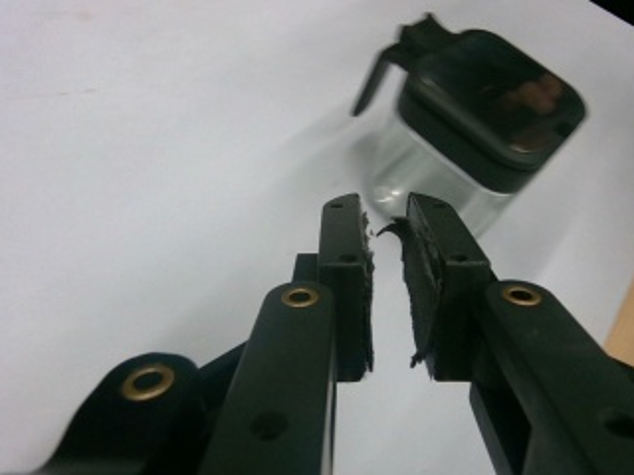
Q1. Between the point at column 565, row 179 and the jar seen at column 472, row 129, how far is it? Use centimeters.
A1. About 17.1 centimeters apart.

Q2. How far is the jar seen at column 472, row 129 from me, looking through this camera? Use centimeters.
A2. The camera is 17.5 centimeters from the jar seen at column 472, row 129.

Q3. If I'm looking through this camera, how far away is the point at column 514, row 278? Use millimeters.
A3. 247 millimeters from the camera.

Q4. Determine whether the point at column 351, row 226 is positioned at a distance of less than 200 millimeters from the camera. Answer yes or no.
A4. Yes

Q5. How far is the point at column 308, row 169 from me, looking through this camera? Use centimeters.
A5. Maybe 26.4 centimeters.

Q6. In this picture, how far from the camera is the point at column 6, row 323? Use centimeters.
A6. Maybe 19.3 centimeters.

